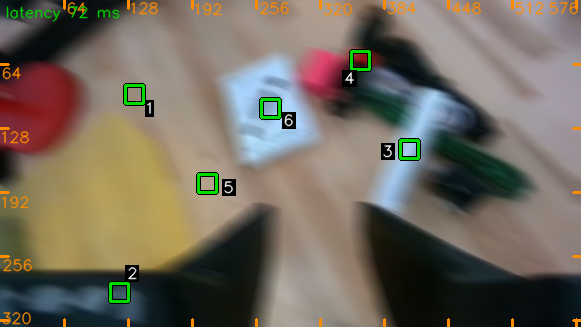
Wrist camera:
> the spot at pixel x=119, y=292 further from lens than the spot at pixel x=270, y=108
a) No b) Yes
a
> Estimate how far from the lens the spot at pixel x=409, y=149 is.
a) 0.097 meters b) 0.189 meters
b
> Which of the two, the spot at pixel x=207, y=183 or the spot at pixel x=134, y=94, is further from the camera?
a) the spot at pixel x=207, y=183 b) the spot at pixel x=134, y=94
b
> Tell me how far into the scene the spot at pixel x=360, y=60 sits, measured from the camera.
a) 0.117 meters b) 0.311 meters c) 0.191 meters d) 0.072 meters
b
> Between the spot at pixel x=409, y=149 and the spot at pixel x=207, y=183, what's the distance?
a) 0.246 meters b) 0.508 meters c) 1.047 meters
a
